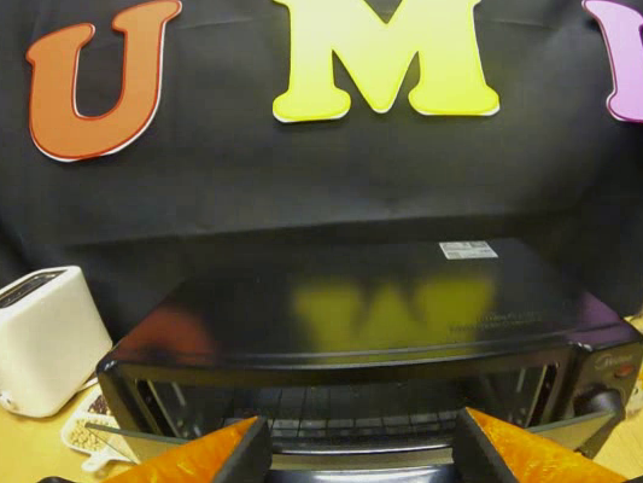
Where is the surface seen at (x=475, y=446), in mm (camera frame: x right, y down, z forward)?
(52, 80, 108)

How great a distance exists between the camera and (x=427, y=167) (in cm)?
52.5

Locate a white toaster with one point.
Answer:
(31, 342)

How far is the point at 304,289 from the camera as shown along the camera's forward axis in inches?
10.57

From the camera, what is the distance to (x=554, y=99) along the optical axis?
1.617 ft

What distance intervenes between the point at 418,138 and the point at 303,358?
0.44 meters

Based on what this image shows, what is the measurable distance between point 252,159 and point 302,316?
37.1cm

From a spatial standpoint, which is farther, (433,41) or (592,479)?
(433,41)

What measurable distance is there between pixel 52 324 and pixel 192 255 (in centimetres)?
23.9

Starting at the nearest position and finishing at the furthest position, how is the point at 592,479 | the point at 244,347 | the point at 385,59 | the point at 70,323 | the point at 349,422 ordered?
the point at 592,479
the point at 244,347
the point at 349,422
the point at 70,323
the point at 385,59

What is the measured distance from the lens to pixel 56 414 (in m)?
0.36

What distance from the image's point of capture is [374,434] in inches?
10.79

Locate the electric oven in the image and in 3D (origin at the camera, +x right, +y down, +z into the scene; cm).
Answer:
[369, 325], at (2.6, 5.2, 20.5)

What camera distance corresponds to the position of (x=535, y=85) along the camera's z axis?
49.3cm

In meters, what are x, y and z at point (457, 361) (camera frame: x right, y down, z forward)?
(0.062, 0.063, 0.163)

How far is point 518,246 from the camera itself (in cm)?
31.7

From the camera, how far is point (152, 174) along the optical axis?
538 millimetres

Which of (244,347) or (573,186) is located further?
(573,186)

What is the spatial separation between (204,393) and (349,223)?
0.34 m
